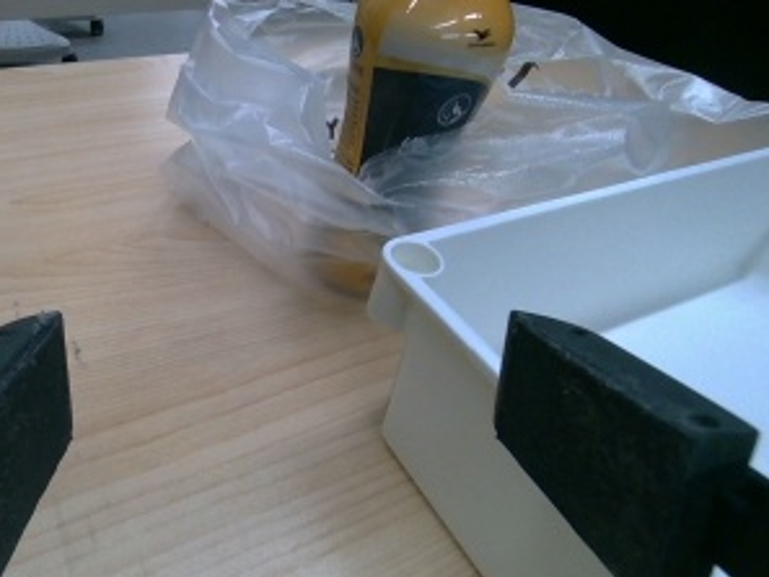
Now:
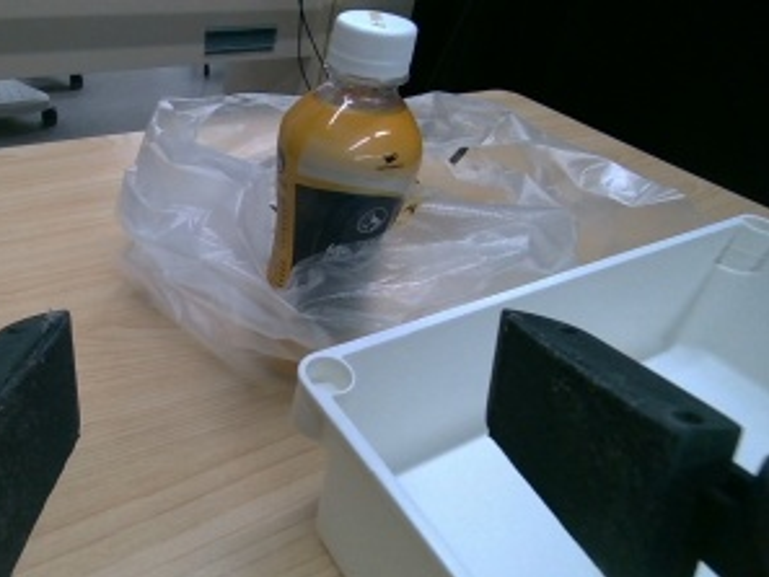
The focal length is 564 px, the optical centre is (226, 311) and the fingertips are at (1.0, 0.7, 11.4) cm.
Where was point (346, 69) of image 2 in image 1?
out of view
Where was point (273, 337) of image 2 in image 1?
[346, 228]
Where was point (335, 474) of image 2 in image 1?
[415, 361]
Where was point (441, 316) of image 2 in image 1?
[529, 210]
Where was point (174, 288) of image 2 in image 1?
[236, 184]
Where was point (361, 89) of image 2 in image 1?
out of view
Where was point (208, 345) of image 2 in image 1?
[264, 254]
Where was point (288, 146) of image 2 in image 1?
[367, 26]
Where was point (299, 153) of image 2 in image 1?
[379, 33]
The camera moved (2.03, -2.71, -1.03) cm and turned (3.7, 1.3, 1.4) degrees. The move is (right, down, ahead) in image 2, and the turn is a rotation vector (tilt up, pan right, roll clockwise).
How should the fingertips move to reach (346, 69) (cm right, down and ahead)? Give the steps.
Match in image 1: out of view, so can't triangulate
Depth by eye ≈ 20.3 cm
Right of the camera = (x - centre x) · depth / focal length = (346 - 226) · 20.3 / 564 = 4.3 cm
Down from the camera = (y - centre y) · depth / focal length = (69 - 311) · 20.3 / 564 = -8.7 cm
Offset = (right, down, depth) - fingertips = (4.3, -8.7, 20.3) - (1.0, 0.7, 11.4) = (3.3, -9.4, 8.9) cm
Would closing now pinch that exact spot? no
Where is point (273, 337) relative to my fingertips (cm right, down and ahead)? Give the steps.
Match in image 1: (346, 228)
Lens distortion: small
With the camera's turn undone = (346, 228) rotated by (-3.7, -1.3, -1.4) degrees = (330, 262)
Disparity in y = 262 - 337 = -75 px
Pixels from centre = 262 - 311 = -49 px
Depth = (focal length · move down - pixels from centre · move ahead) / disparity = (564 · (-2.71) - (-49) · (-1.03)) / (-75) = (-1528.44 - 50.47) / (-75) = -1578.91 / (-75) = 21.1 cm
Right of the camera = (x - centre x) · depth / focal length = (273 - 226) · 21.1 / 564 = 1.8 cm
Down from the camera = (y - centre y) · depth / focal length = (337 - 311) · 21.1 / 564 = 1.0 cm
Offset = (right, down, depth) - fingertips = (1.8, 1.0, 21.1) - (1.0, 0.7, 11.4) = (0.8, 0.3, 9.7) cm
Would closing now pinch that exact spot? no
